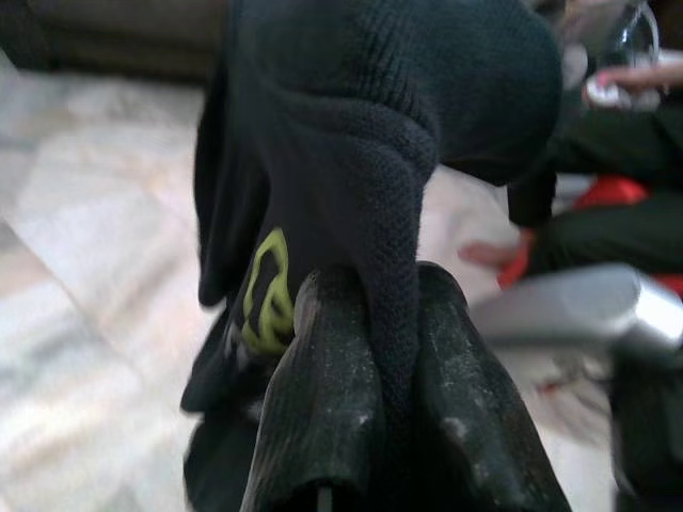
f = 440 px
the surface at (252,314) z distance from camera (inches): 7.3
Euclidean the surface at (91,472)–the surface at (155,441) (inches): 4.4
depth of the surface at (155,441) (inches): 32.1
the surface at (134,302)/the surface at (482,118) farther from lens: surface at (134,302)
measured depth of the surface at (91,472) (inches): 30.4
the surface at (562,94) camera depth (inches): 4.0
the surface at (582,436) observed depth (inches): 36.5
